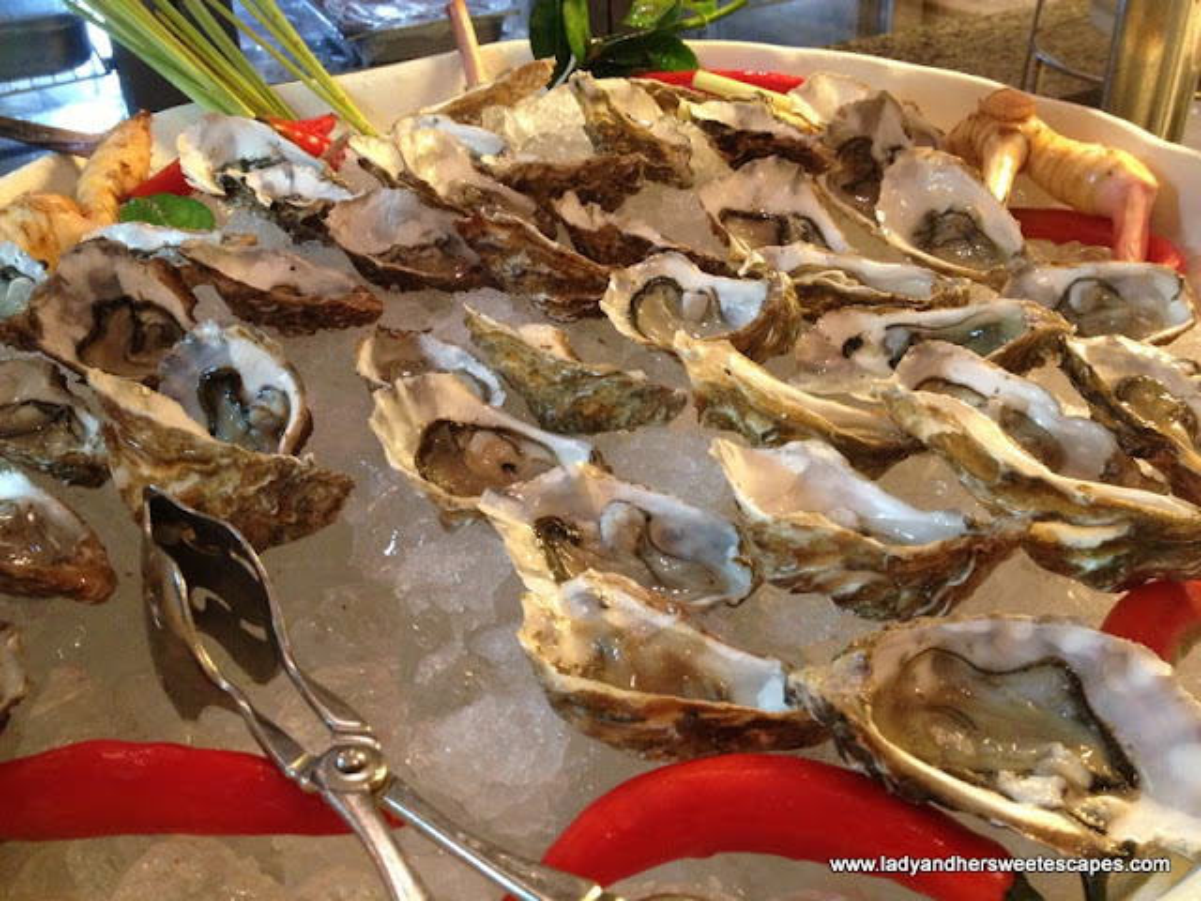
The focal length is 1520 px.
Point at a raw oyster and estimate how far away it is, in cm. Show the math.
Location: (854, 534)
Opposite edges: (712, 451), (982, 579)
Apparent size = sqrt((982 - 712)^2 + (579 - 451)^2) = 299 px
Physical size ≈ 9.8 cm
Distance = focal length * physical size / apparent size = 1520 * 9.8 / 299 = 49.8 cm
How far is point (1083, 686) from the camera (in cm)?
47.2
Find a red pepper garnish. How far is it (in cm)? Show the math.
Location: (1089, 233)
Opposite edges: (1010, 211), (1186, 263)
Apparent size = sqrt((1186 - 1010)^2 + (263 - 211)^2) = 184 px
Physical size ≈ 8.9 cm
Distance = focal length * physical size / apparent size = 1520 * 8.9 / 184 = 73.5 cm
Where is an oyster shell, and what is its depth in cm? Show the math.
Location: (653, 674)
Opposite edges: (526, 622), (815, 742)
Apparent size = sqrt((815 - 526)^2 + (742 - 622)^2) = 313 px
Physical size ≈ 10.0 cm
Distance = focal length * physical size / apparent size = 1520 * 10.0 / 313 = 48.6 cm
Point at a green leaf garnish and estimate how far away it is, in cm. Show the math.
Location: (169, 213)
Opposite edges: (122, 207), (214, 220)
Apparent size = sqrt((214 - 122)^2 + (220 - 207)^2) = 93 px
Physical size ≈ 4.3 cm
Distance = focal length * physical size / apparent size = 1520 * 4.3 / 93 = 70.3 cm
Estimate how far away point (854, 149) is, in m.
0.739
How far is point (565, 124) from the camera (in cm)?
75.6
